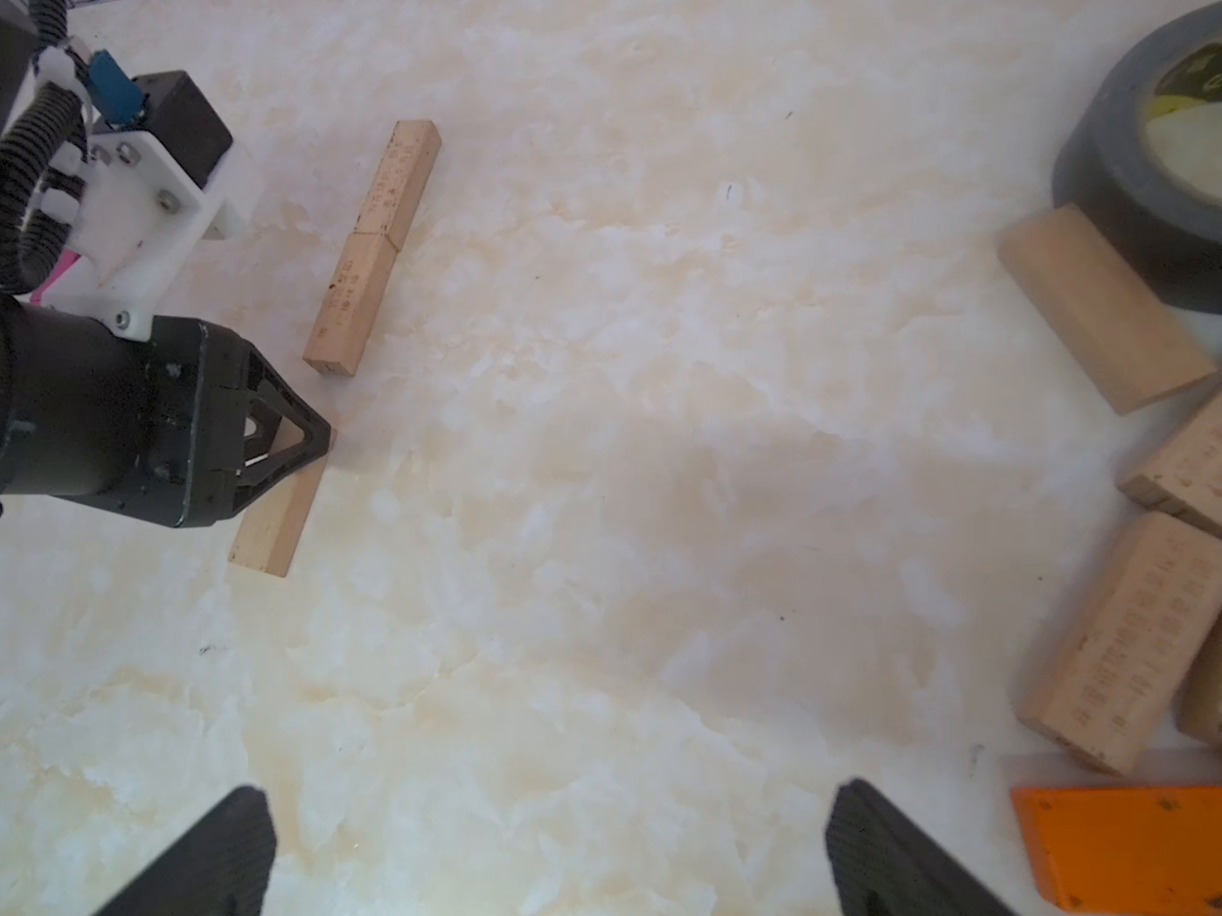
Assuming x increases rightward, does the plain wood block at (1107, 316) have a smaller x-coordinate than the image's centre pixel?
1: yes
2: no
2
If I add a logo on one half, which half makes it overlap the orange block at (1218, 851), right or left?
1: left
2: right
2
